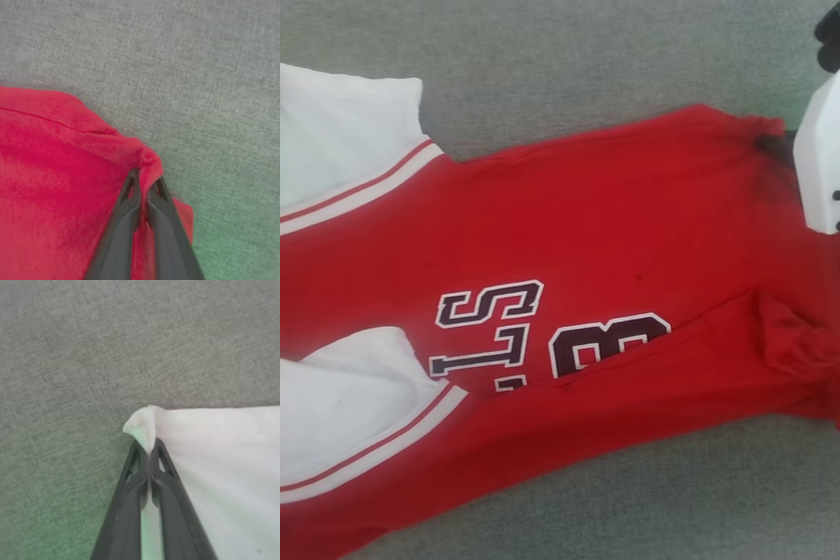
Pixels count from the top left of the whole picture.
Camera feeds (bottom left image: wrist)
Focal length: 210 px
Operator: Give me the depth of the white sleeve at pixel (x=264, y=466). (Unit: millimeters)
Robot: About 109 mm.
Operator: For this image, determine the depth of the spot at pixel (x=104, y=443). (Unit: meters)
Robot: About 0.112 m.
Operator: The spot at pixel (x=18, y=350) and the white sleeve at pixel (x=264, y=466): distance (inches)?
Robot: About 5.8 in.
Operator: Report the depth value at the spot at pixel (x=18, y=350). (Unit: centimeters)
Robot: About 11.8 cm.
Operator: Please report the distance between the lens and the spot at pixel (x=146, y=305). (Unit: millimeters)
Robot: About 123 mm.
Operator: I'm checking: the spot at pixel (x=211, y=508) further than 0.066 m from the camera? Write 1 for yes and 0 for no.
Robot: 1
